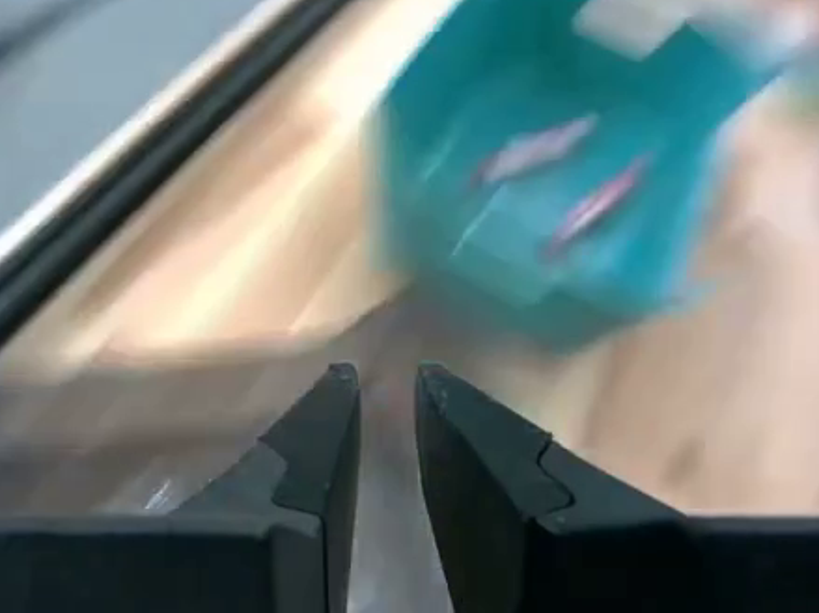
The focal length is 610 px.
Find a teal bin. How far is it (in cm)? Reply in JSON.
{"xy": [508, 73], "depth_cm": 36.9}
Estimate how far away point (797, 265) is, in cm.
33.0
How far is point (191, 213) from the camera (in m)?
0.299
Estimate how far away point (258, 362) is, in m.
0.262
